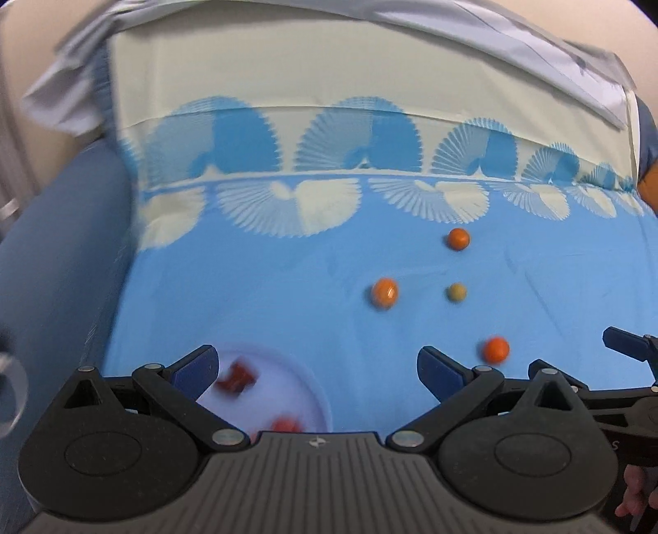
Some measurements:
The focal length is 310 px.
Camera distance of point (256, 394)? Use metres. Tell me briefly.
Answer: Around 0.315 metres.
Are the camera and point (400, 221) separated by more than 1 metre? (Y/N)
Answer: N
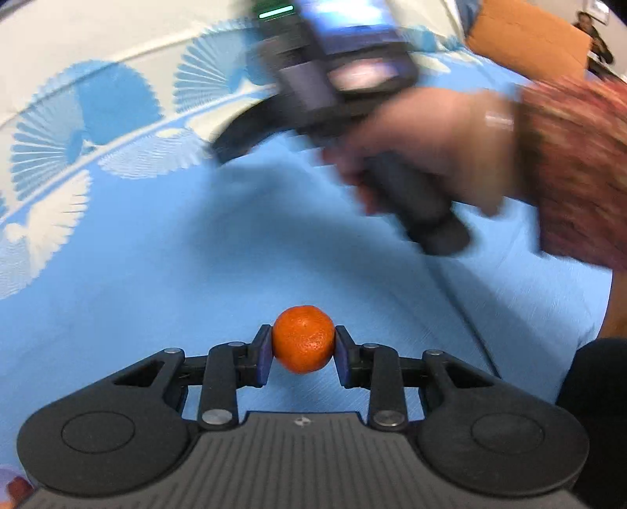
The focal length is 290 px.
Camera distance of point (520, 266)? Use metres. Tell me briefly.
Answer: Around 0.223 metres.
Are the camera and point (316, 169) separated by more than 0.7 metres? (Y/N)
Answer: N
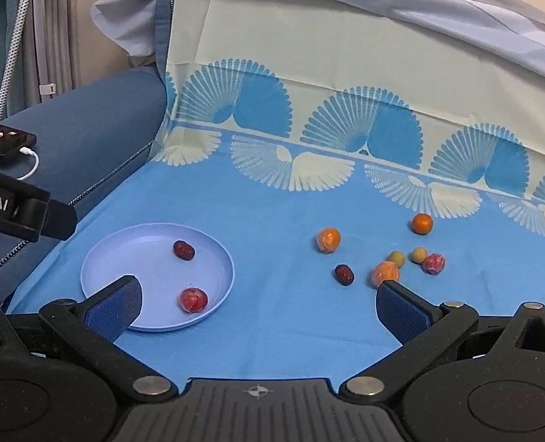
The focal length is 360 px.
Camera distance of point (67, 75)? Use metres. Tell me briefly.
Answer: Around 0.997 metres.
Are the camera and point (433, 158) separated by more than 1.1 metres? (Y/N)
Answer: N
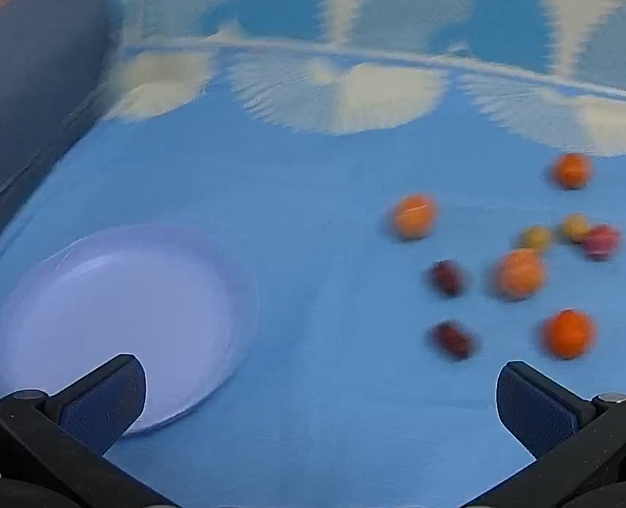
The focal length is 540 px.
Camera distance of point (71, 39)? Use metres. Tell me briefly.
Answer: Around 0.582 metres.
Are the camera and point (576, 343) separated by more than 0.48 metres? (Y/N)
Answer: N
